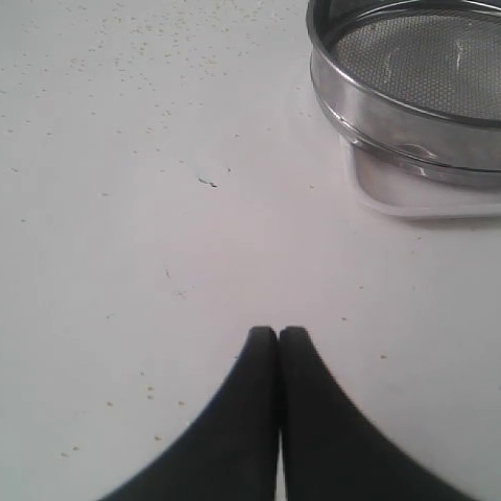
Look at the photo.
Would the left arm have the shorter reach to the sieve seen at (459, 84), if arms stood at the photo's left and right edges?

No.

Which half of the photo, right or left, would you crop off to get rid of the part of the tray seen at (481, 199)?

Right.

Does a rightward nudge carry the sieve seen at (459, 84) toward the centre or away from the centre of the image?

Away from the centre.

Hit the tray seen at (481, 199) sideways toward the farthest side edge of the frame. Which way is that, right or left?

Left.

